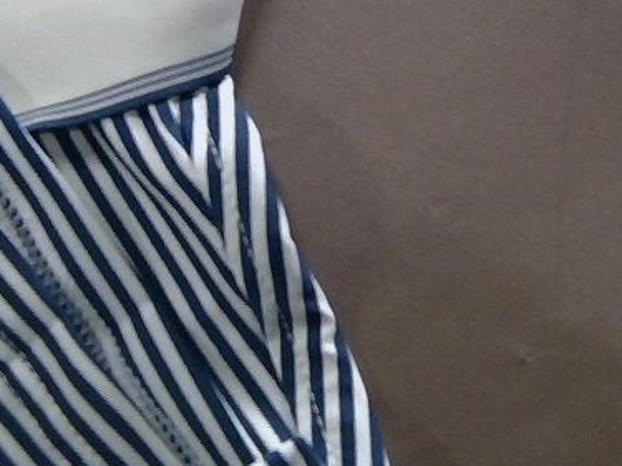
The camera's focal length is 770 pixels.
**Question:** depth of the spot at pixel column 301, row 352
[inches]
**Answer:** Close to 6.5 inches.

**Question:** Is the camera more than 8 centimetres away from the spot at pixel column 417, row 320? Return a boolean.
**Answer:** True

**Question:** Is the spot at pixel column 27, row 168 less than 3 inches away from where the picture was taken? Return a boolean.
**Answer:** False

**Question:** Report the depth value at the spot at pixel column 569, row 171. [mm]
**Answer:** Its depth is about 165 millimetres.

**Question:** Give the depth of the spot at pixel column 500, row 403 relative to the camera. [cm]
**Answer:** The camera is 16.3 centimetres from the spot at pixel column 500, row 403.

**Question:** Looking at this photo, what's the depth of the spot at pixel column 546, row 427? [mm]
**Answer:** 161 millimetres from the camera.

